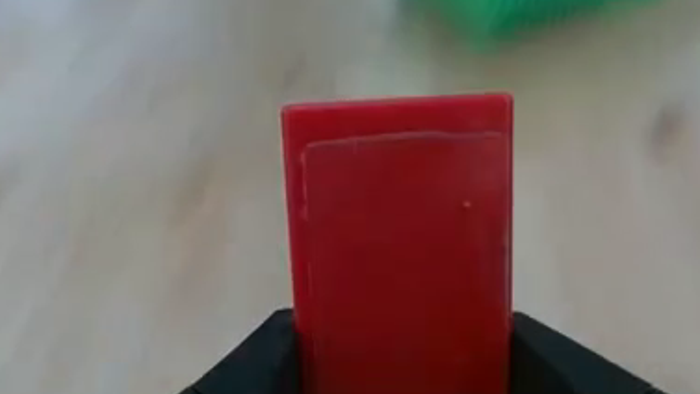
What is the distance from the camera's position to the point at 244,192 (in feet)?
0.82

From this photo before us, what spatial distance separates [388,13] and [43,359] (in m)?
0.24

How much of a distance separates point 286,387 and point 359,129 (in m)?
0.04

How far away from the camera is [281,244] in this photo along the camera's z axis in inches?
8.97

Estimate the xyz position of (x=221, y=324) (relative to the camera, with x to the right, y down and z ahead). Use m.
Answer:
(-0.044, 0.044, 0.205)

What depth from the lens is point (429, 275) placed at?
0.09 m

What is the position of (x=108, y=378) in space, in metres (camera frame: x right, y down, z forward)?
(-0.080, 0.060, 0.194)

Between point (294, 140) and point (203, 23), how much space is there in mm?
285

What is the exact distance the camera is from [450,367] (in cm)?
9.3

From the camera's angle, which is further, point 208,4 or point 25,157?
point 208,4

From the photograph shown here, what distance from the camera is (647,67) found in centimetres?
28.1

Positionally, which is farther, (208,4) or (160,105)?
(208,4)

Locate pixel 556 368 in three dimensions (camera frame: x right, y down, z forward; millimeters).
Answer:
(28, 23, 80)

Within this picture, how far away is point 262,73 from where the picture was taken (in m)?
0.31

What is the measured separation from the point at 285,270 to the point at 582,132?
0.14 meters

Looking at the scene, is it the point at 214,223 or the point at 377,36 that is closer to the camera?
the point at 214,223

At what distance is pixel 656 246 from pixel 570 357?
149 mm

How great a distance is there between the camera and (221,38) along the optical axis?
13.22 inches

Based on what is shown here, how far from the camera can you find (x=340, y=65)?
306mm

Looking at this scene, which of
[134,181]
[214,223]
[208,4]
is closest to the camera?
[214,223]

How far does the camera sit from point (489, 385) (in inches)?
3.68

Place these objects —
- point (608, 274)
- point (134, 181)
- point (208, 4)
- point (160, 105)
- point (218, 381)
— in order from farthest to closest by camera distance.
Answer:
point (208, 4) > point (160, 105) > point (134, 181) > point (608, 274) > point (218, 381)

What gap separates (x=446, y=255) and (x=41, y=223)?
212 mm
